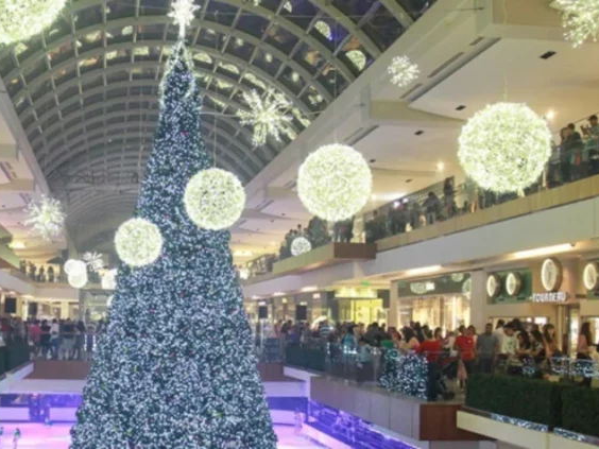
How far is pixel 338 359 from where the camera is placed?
2367 cm

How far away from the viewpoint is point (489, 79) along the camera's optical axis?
2026cm

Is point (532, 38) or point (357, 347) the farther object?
point (357, 347)

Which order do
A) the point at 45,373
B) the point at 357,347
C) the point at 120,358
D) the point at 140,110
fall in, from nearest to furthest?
the point at 120,358, the point at 357,347, the point at 45,373, the point at 140,110

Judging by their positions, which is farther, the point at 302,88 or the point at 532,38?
the point at 302,88

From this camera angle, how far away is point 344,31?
29637mm

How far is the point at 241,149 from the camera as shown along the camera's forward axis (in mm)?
50483

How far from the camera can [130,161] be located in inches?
2634

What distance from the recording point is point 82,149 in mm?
55984

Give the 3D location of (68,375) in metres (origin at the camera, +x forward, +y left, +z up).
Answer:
(30.68, 6.87, -4.50)

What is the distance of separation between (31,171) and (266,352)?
1314 cm

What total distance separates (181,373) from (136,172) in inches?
2212

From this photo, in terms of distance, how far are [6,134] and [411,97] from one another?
12.6 meters

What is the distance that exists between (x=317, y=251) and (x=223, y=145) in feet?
78.1

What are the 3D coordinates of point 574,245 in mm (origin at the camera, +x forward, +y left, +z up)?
(18591, -4734, -368)

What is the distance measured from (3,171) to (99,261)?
30.6m

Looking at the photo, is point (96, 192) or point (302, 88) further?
point (96, 192)

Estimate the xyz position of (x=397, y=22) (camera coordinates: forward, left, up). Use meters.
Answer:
(25.78, -2.38, 4.92)

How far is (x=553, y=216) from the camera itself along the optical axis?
58.6 ft

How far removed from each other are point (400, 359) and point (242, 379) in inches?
201

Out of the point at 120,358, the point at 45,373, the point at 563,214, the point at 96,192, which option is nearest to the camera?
the point at 120,358

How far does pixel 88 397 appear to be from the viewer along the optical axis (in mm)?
14389

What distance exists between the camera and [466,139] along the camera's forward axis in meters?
12.5
